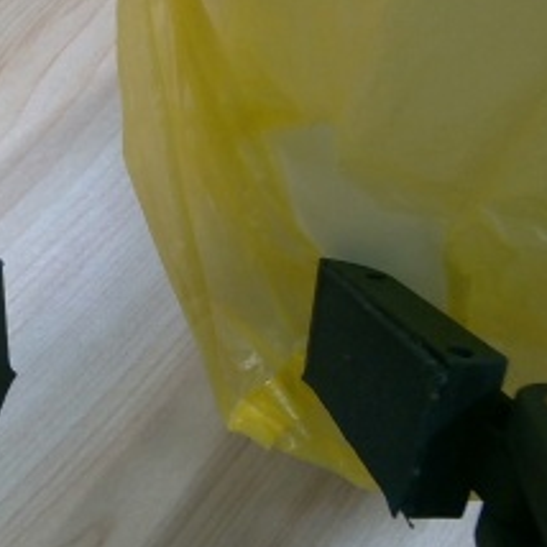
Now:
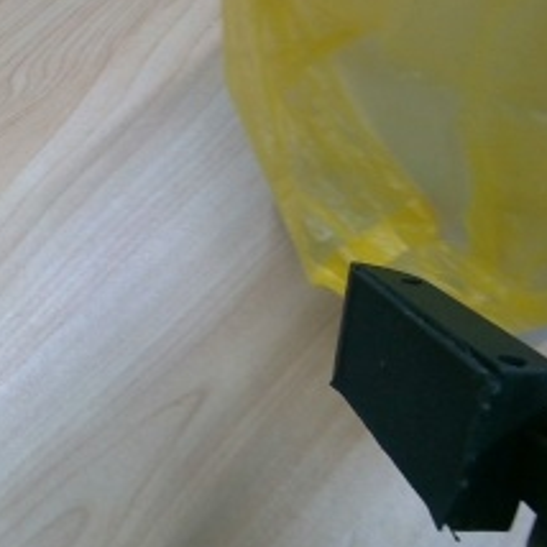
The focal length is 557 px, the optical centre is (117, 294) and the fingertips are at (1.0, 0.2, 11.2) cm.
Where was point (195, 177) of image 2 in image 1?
[99, 229]
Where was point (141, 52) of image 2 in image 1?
[38, 66]
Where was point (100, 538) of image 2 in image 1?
out of view
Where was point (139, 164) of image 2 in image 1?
[30, 211]
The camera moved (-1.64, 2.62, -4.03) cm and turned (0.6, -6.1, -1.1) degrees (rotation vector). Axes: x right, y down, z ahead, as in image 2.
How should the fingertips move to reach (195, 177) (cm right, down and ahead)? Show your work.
In image 1: (99, 229)
Lens distortion: small
Corrected for the turn = (99, 229) rotated by (-0.6, 6.1, 1.1) degrees = (160, 235)
Disparity in y = 235 - 177 = 58 px
Pixels from centre = 235 - 294 = -59 px
Depth = (focal length * move down - pixels from centre * move ahead) / disparity = (557 * 2.62 - (-59) * (-4.03)) / 58 = (1459.34 - 237.77) / 58 = 1221.57 / 58 = 21.1 cm
Right of the camera = (x - centre x) * depth / focal length = (195 - 117) * 21.1 / 557 = 3.0 cm
Down from the camera = (y - centre y) * depth / focal length = (177 - 294) * 21.1 / 557 = -4.4 cm
Offset = (right, down, depth) - fingertips = (3.0, -4.4, 21.1) - (1.0, 0.2, 11.2) = (2.0, -4.6, 9.9) cm
Between the fingers? no
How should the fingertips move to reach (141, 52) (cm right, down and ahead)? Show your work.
In image 1: (38, 66)
Lens distortion: small
Corrected for the turn = (38, 66) rotated by (-0.6, 6.1, 1.1) degrees = (102, 74)
Disparity in x = 102 - 141 = -39 px
Pixels from centre = 102 - 117 = -15 px
Depth = (focal length * move right - pixels from centre * move ahead) / disparity = (557 * (-1.64) - (-15) * (-4.03)) / (-39) = (-913.48 - 60.45) / (-39) = -973.93 / (-39) = 25.0 cm
Right of the camera = (x - centre x) * depth / focal length = (141 - 117) * 25.0 / 557 = 1.1 cm
Down from the camera = (y - centre y) * depth / focal length = (52 - 294) * 25.0 / 557 = -10.9 cm
Offset = (right, down, depth) - fingertips = (1.1, -10.9, 25.0) - (1.0, 0.2, 11.2) = (0.1, -11.1, 13.8) cm
Between the fingers? no
